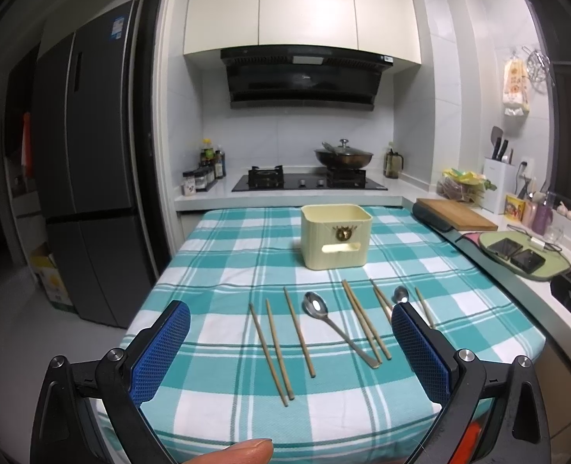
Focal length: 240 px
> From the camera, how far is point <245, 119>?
55.0 inches
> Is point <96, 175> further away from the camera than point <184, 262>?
yes
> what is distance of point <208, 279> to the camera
21.4 inches
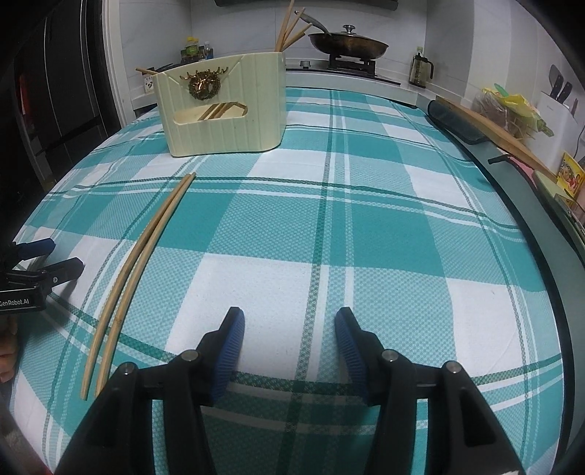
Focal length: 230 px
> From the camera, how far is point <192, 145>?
9.8 inches
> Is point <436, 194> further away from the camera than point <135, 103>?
no
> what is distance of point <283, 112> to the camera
10.5 inches
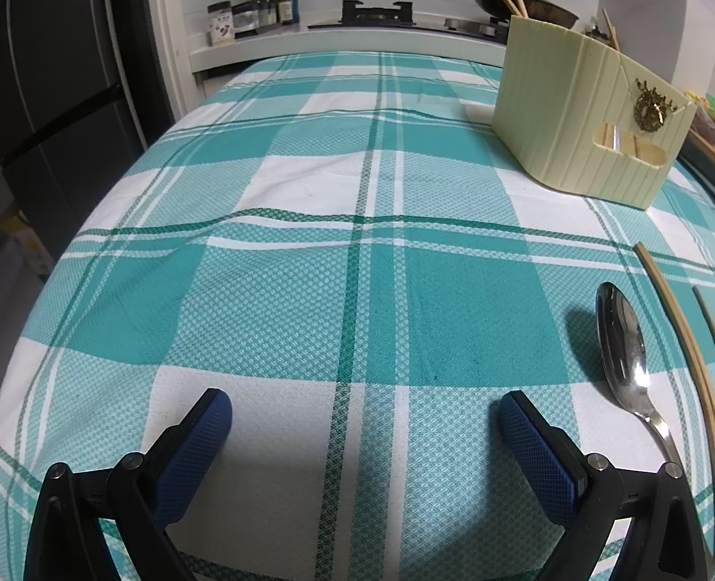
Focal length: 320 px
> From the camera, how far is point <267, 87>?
14.3 inches
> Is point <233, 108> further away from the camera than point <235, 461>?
yes
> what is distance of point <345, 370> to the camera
4.6 inches
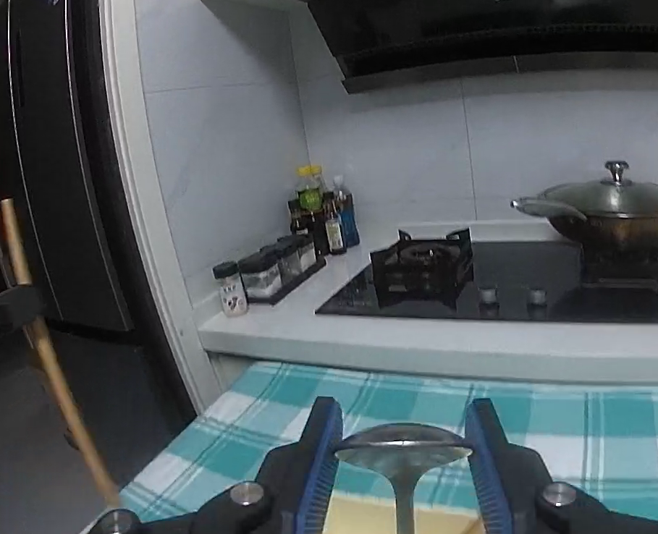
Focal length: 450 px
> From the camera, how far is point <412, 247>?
39.6 inches
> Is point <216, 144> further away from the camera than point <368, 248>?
no
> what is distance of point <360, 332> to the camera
30.5 inches
